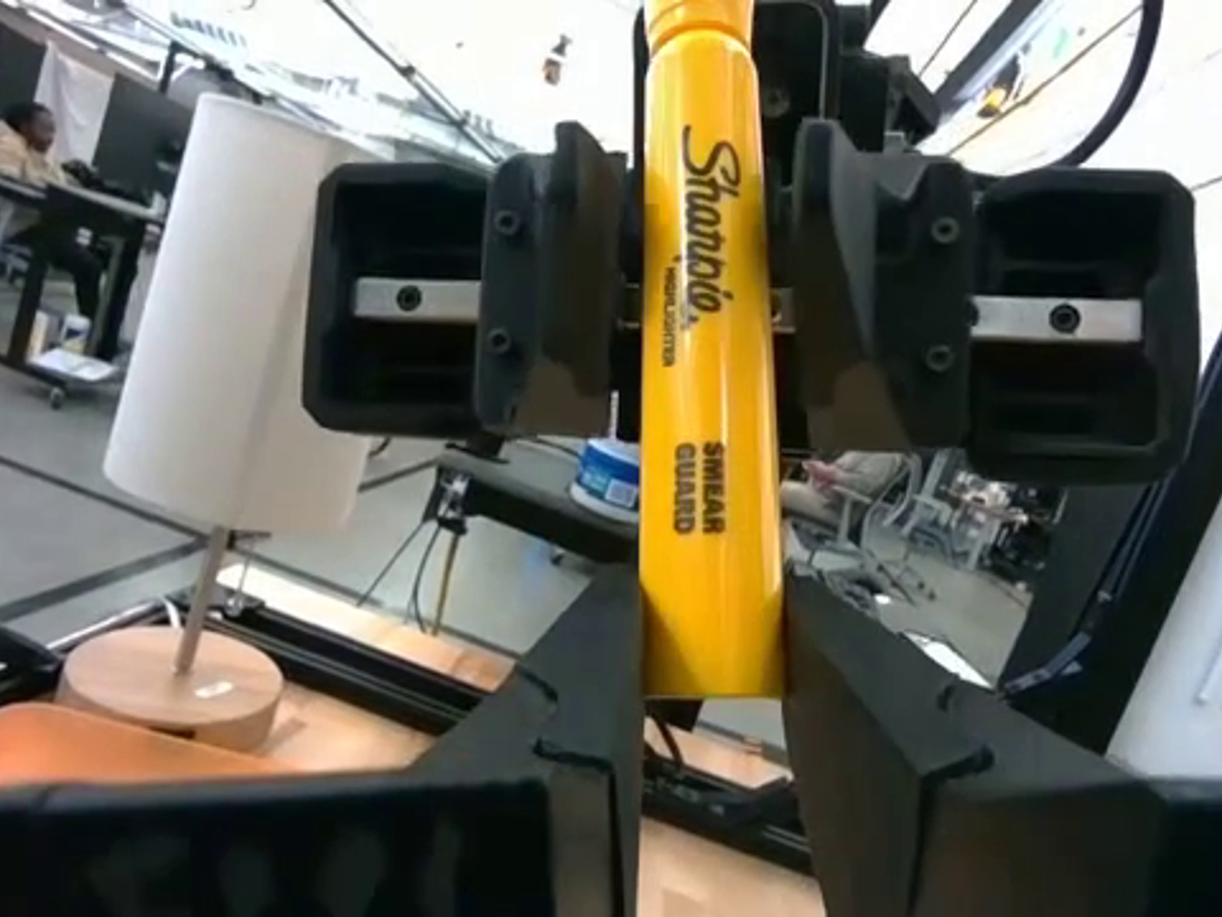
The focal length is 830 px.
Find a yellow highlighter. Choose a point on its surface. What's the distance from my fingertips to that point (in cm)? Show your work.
Where the fingertips would meet: at (722, 610), depth ≈ 11.0 cm
Yellow highlighter: at (709, 459), depth ≈ 10.4 cm
Forward = object depth − fingertip depth = 10.4 − 11.0 = -0.6 cm
Right of the fingertips ≈ -0.2 cm
Down from the fingertips ≈ -2.0 cm
Distance = √(forward² + right² + down²) = √((-0.6)² + (-0.2)² + (-2.0)²) = 2.1 cm
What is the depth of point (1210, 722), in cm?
355.8
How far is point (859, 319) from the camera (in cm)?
11.7
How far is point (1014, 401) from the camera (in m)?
0.17
